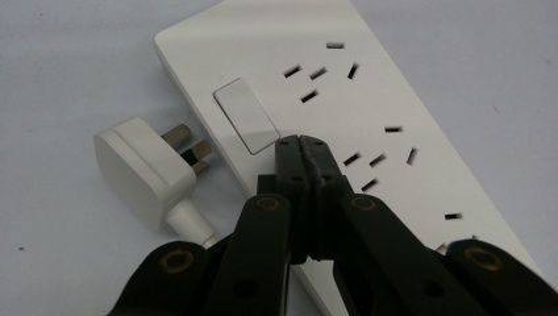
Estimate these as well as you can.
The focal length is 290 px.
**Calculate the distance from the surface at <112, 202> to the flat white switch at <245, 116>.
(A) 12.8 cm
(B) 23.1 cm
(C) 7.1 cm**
C

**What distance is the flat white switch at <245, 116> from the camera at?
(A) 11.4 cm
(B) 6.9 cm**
A

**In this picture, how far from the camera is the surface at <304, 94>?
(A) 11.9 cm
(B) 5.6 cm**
A

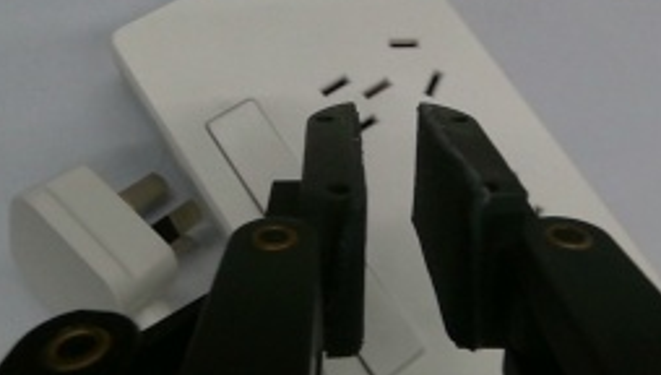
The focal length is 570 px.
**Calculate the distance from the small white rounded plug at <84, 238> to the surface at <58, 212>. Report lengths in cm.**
0.8 cm

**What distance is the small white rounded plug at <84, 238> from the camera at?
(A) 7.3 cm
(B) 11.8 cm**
B

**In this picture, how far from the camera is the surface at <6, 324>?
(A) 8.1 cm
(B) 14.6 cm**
B

